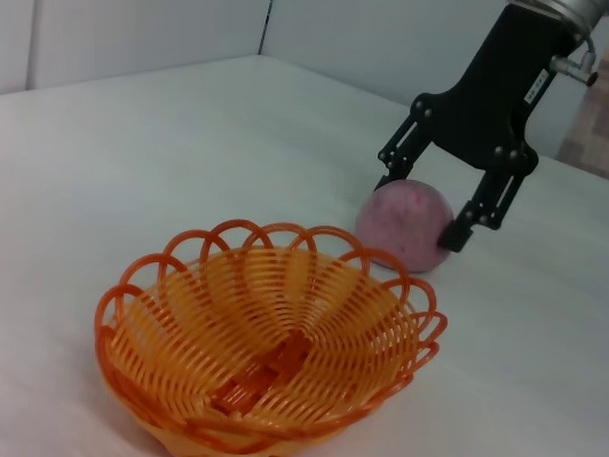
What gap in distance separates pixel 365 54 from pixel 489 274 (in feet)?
1.360

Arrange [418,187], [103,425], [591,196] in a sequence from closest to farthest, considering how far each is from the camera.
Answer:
[103,425]
[418,187]
[591,196]

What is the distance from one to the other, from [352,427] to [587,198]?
0.455 m

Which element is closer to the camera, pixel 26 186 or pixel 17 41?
pixel 26 186

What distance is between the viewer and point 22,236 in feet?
1.138

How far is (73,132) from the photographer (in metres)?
0.477

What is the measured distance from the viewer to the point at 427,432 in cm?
29.8

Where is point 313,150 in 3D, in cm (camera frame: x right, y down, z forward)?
(0.7, -6.5, 57.8)

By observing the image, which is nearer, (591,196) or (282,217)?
(282,217)

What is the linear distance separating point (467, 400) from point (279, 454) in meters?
0.121

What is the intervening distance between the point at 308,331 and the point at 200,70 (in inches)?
17.31

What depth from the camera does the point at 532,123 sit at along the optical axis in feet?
2.533

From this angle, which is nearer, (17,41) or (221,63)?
(17,41)

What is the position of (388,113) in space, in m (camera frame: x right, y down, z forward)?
(0.089, -0.122, 0.747)

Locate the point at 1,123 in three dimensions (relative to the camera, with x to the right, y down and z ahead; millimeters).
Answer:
(-199, -69, 459)

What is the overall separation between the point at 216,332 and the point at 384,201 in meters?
0.150

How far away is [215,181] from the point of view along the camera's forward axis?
1.538 ft

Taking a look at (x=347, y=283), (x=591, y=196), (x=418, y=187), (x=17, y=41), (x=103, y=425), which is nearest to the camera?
(x=103, y=425)

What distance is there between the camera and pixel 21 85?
0.511 metres

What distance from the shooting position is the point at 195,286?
1.006ft

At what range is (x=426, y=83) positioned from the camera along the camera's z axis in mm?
788

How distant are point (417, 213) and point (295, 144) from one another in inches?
7.95

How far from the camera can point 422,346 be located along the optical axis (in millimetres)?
284
